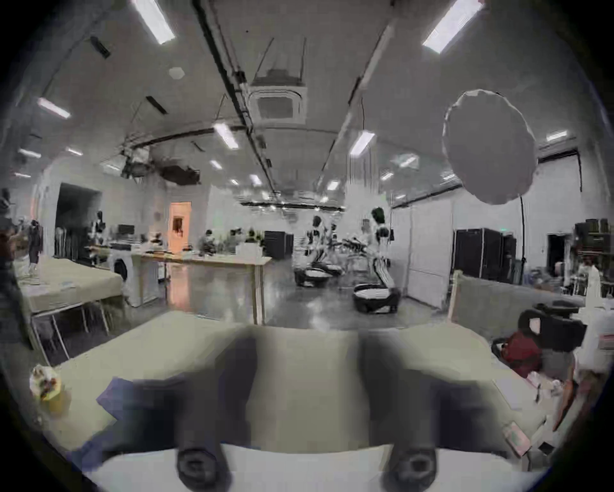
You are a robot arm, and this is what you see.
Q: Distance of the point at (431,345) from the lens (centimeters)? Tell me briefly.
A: About 73.4 cm.
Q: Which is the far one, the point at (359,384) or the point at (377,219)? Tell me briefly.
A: The point at (377,219) sits farther back.
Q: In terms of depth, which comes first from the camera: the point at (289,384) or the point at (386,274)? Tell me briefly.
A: The nearer one is the point at (289,384).
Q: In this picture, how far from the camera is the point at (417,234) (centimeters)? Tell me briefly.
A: Its depth is about 296.7 cm.
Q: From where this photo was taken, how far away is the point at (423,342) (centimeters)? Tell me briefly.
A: It's 78.3 cm away.
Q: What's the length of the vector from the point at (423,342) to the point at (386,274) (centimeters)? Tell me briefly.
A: About 180.5 cm apart.
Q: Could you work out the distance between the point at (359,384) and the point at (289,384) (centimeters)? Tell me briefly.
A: About 25.7 cm.
